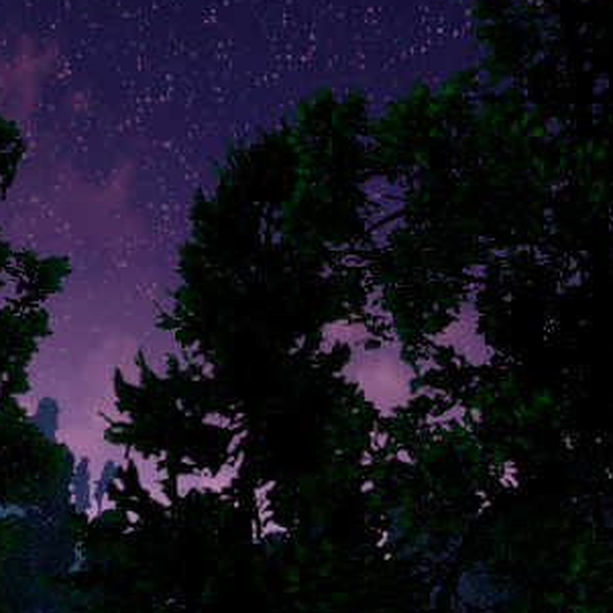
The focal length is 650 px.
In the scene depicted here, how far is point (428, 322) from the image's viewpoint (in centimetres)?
1590

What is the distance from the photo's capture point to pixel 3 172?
11.0 metres

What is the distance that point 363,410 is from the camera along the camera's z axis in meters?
14.2

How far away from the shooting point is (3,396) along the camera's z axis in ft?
38.7

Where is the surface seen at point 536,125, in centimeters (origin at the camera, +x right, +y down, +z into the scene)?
(437, -344, 1293)

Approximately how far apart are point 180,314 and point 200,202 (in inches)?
140

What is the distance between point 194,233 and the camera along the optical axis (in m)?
20.9

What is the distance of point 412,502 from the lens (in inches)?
489

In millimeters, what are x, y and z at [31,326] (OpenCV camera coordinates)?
(-5033, 384, 11608)

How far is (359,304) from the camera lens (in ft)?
66.0

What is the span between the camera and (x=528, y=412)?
12.3 m

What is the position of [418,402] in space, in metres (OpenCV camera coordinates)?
(3.55, 3.10, 21.03)

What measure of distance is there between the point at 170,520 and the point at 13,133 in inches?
331

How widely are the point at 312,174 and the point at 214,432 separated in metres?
7.37

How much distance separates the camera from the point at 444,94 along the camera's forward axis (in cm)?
1339
